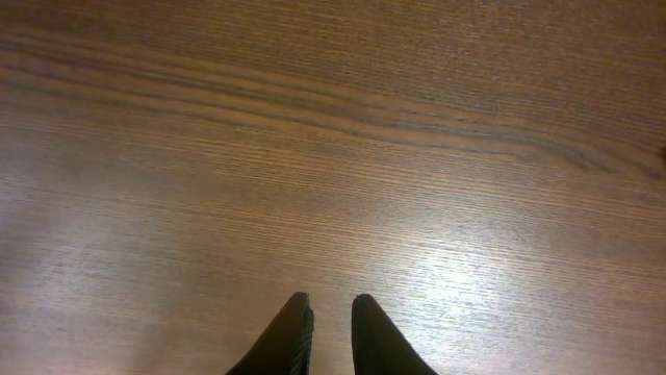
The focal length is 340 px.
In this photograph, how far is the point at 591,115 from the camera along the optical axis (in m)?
0.218

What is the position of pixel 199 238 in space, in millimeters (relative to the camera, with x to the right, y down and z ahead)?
(-97, 38, 250)

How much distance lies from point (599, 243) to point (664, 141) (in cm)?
7.9

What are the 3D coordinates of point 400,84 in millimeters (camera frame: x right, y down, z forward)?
(44, -64, 214)

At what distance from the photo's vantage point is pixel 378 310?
80 millimetres

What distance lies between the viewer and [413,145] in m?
0.226

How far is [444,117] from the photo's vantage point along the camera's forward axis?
220 millimetres

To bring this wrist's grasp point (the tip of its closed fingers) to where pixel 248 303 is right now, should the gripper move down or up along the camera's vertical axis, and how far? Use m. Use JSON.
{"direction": "down", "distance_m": 0.058}

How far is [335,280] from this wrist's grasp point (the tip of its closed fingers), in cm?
17.0

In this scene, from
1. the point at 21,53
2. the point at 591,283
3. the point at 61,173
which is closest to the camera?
the point at 21,53

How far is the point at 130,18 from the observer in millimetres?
203

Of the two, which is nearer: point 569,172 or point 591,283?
point 569,172

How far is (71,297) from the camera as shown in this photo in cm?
26.9

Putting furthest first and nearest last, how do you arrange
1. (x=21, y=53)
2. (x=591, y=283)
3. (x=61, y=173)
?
(x=591, y=283) → (x=61, y=173) → (x=21, y=53)

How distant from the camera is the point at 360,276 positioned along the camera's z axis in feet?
0.850

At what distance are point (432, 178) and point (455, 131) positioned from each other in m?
0.035

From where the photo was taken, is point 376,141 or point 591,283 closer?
point 376,141

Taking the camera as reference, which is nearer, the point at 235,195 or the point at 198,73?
the point at 198,73

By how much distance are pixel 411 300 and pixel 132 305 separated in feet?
0.734

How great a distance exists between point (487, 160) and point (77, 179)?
0.938 ft

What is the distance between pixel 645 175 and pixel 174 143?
0.323 metres

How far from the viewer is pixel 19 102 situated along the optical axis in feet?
0.724

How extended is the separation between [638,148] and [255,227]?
26.8 centimetres

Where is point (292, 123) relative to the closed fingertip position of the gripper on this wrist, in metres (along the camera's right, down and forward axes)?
(-0.024, -0.076, 0.128)

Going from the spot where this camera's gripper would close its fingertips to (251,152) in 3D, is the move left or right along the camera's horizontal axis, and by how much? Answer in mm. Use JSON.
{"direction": "left", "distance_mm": 53}

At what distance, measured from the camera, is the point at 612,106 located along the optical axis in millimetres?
216

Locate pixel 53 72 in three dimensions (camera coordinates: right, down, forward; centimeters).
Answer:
(-17.7, -7.3, 21.4)
